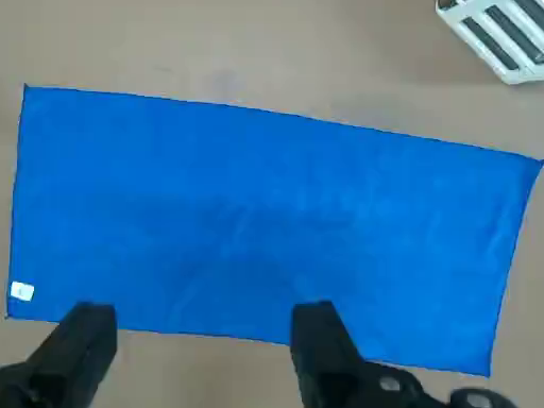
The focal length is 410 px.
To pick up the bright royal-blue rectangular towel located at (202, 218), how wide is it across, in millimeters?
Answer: I'd estimate 338 mm.
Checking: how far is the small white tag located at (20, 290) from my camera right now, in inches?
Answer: It's roughly 23.7 in from the lens.
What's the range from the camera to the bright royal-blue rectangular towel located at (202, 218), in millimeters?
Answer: Roughly 596 mm from the viewpoint.
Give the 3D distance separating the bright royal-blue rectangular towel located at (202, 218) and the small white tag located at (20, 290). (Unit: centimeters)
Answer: 29.0 cm
